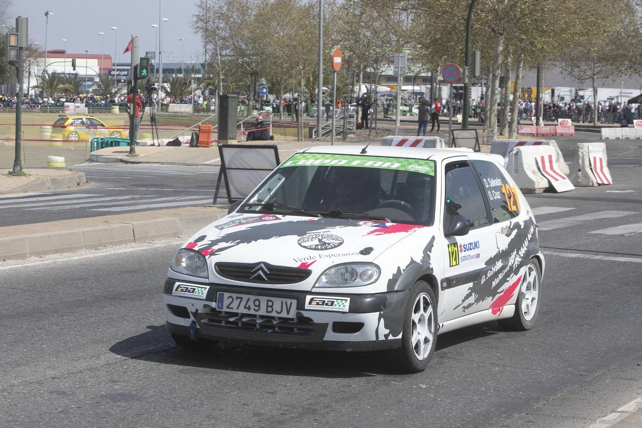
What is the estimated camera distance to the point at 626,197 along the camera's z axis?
19.5m

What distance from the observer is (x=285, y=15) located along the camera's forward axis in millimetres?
63625

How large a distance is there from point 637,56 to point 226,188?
49.4m

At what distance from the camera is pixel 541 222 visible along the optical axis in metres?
14.8

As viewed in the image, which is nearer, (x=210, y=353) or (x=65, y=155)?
(x=210, y=353)

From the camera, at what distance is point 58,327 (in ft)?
22.5

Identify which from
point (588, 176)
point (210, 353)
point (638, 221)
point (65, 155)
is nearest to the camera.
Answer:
point (210, 353)

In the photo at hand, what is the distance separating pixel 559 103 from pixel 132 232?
71998 mm

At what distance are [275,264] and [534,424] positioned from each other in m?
1.71

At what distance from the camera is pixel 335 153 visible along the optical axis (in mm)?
6863

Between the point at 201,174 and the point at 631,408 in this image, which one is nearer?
the point at 631,408

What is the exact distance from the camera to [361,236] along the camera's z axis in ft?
18.8

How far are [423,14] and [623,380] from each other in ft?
123

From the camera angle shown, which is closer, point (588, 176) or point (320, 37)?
point (588, 176)

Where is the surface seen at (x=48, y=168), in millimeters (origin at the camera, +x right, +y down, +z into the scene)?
(-7393, -1231, 25000)

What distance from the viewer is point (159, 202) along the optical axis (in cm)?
1692

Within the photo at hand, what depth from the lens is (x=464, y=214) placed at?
21.5 feet

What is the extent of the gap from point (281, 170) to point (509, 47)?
3700cm

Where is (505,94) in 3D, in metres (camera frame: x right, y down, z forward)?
(8.85, -5.73, 44.19)

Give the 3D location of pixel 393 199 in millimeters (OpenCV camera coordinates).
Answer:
(501, -100, 6367)

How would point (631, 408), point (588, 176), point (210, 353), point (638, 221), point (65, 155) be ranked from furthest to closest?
point (65, 155)
point (588, 176)
point (638, 221)
point (210, 353)
point (631, 408)

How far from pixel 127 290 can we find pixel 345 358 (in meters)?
3.09

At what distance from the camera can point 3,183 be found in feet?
65.7
